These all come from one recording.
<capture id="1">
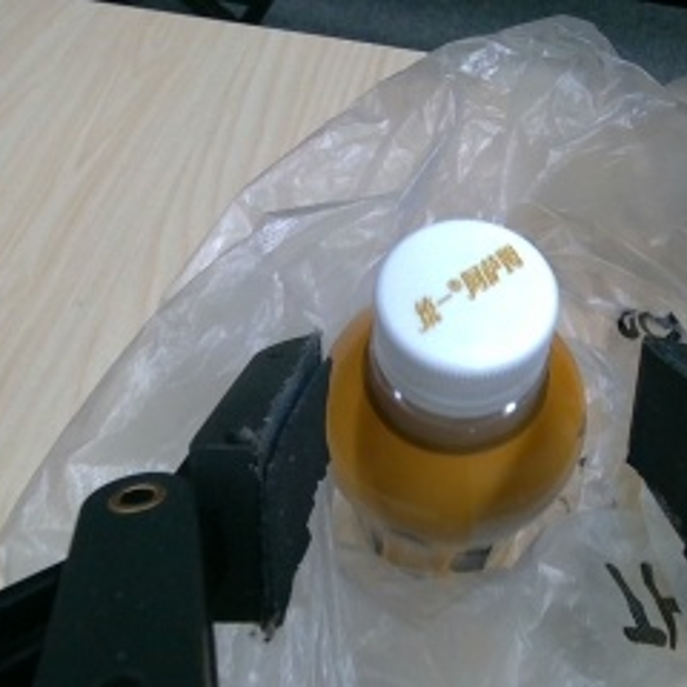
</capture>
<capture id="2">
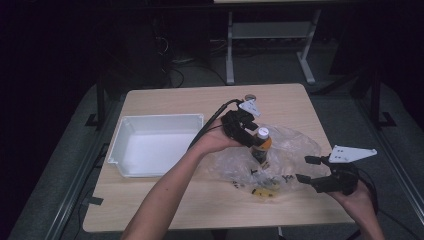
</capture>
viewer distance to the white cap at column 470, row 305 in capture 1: 92 mm
